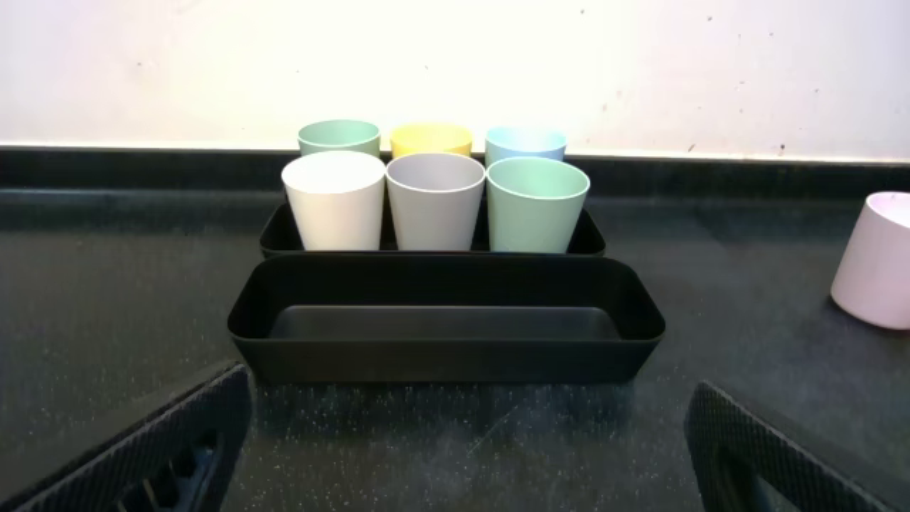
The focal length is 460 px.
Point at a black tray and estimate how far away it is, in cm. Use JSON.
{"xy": [444, 320], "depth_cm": 33.6}
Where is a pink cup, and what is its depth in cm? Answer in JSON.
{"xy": [875, 259], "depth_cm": 32.5}
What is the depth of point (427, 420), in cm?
26.9
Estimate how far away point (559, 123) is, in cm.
46.6
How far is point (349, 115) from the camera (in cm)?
46.1
